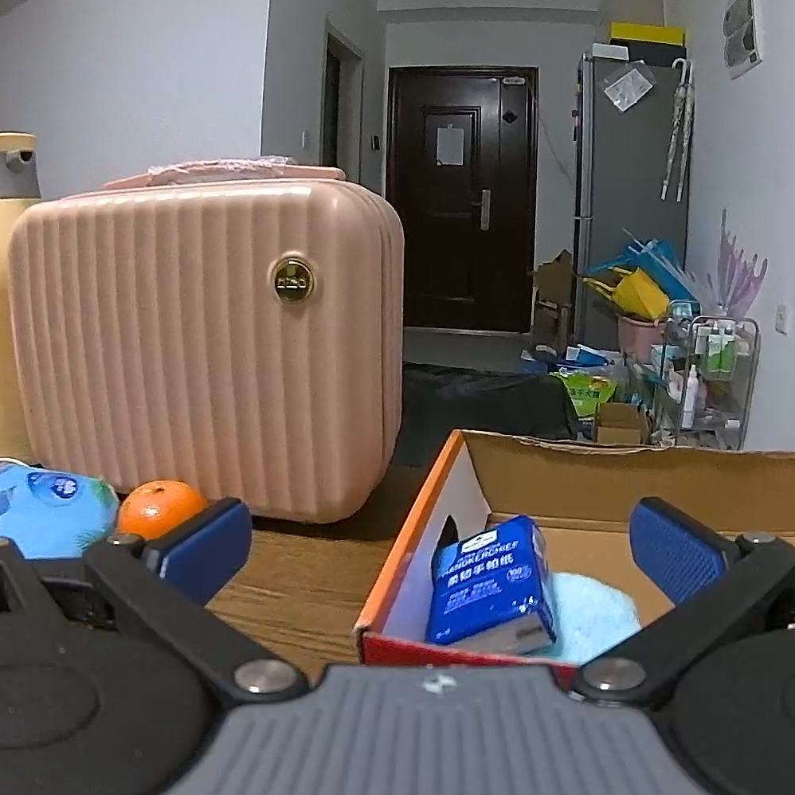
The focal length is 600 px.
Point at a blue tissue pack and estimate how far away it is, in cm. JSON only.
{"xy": [491, 592], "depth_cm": 25.2}
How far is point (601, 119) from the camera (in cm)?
268.1
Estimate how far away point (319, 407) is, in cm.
36.7
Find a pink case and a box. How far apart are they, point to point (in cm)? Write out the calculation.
Pink case: at (164, 358), depth ≈ 37.1 cm
Box: at (620, 423), depth ≈ 211.0 cm
Difference across the image ≈ 87.0 cm
Depth difference = 211.0 - 37.1 = 173.9 cm
Total distance = √(difference across the image² + depth difference²) = √(87.0² + 173.9²) = 194.4 cm
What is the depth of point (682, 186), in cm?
270.3
